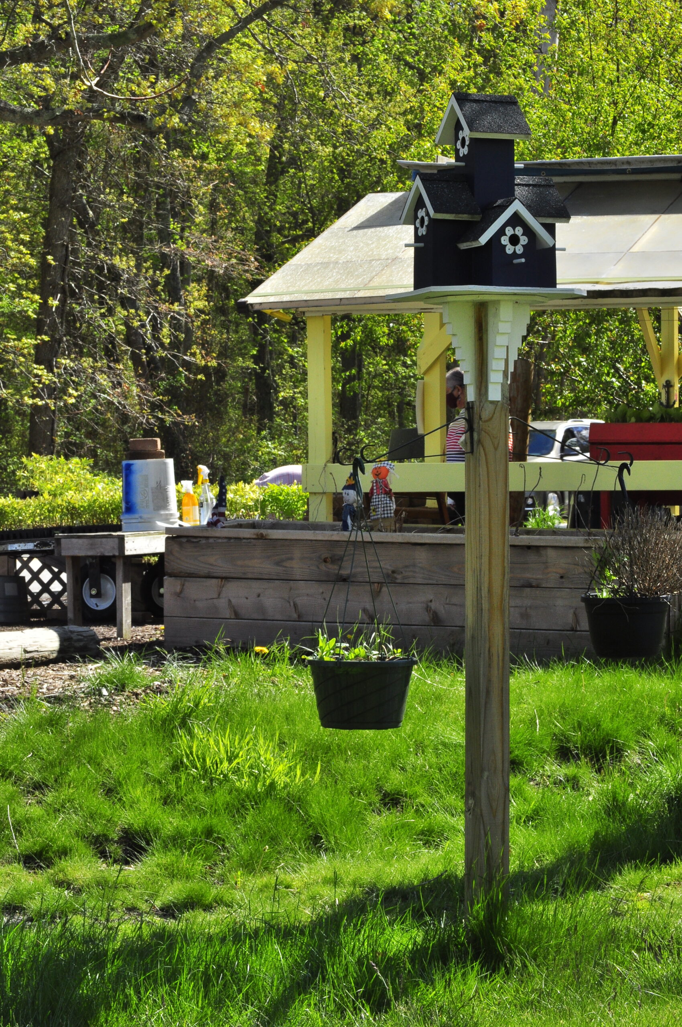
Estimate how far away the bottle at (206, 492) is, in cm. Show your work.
Opposite edges: (202, 464), (206, 525)
True size ≈ 29.3 cm
Apparent size = √((206 − 202)² + (525 − 464)²) = 61 px
Focal length ≈ 3190 px
Distance = focal length × true size ÷ apparent size = 3190 × 29.3 ÷ 61 = 1532.2 cm
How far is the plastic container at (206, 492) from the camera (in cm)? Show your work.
Opposite edges: (203, 465), (206, 524)
True size ≈ 29.0 cm
Apparent size = √((206 − 203)² + (524 − 465)²) = 59 px
Distance = focal length × true size ÷ apparent size = 3190 × 29.0 ÷ 59 = 1568.0 cm
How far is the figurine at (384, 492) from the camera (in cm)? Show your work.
Opposite edges: (380, 462), (383, 531)
True size ≈ 31.6 cm
Apparent size = √((383 − 380)² + (531 − 462)²) = 69 px
Distance = focal length × true size ÷ apparent size = 3190 × 31.6 ÷ 69 = 1460.9 cm
